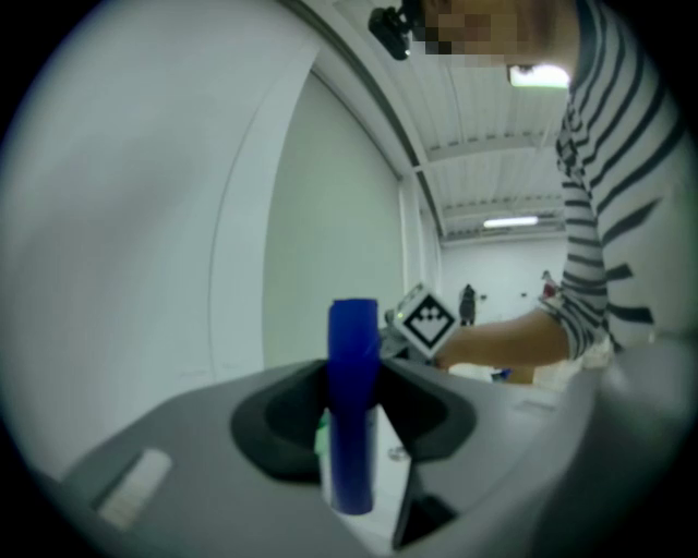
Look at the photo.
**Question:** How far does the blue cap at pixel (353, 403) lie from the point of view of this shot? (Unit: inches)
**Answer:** 3.7 inches

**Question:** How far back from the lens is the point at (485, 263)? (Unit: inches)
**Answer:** 133.8 inches

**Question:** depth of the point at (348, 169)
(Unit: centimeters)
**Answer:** 86.3 centimeters

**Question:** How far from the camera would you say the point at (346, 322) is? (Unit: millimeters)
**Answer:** 100 millimeters

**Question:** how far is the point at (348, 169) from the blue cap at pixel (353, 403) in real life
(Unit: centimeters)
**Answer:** 105.8 centimeters

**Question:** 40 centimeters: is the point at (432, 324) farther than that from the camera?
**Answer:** no

